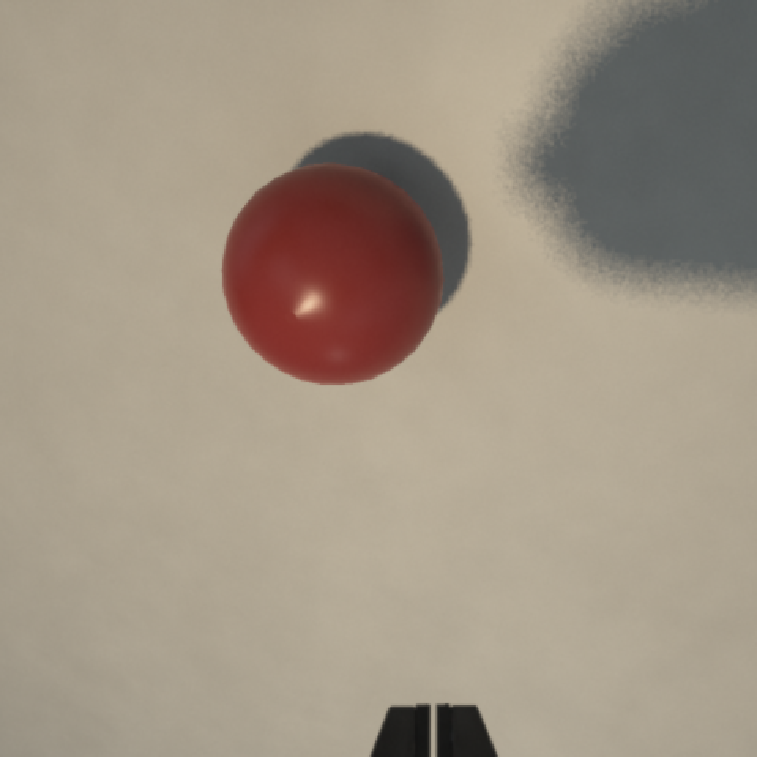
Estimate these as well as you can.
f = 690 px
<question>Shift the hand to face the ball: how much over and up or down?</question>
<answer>Left: 2.8 centimetres; up: 4.9 centimetres</answer>
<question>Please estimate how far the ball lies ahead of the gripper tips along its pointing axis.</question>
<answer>11.9 centimetres</answer>
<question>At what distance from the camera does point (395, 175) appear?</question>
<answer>24.8 centimetres</answer>
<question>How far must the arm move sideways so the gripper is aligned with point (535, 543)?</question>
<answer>Right: 4.8 centimetres</answer>
